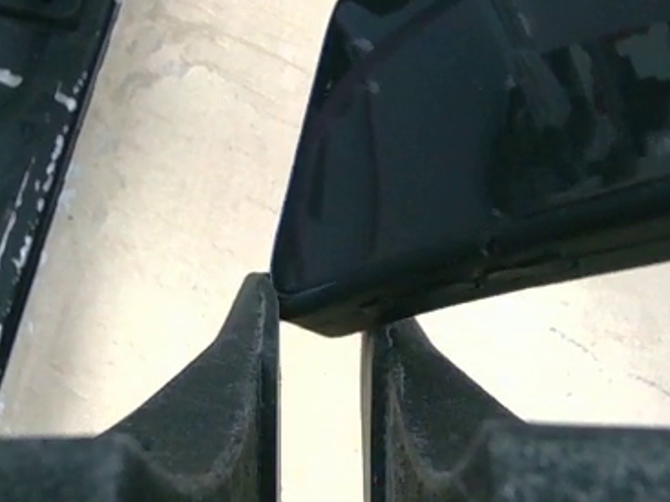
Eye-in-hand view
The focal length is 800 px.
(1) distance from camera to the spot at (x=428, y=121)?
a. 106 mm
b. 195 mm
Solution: a. 106 mm
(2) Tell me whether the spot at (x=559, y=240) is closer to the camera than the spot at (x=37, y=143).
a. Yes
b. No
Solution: a. Yes
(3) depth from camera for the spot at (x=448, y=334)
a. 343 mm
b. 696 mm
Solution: a. 343 mm
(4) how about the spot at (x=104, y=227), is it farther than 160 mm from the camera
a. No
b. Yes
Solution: b. Yes
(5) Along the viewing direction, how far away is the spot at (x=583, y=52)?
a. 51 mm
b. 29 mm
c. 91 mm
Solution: c. 91 mm
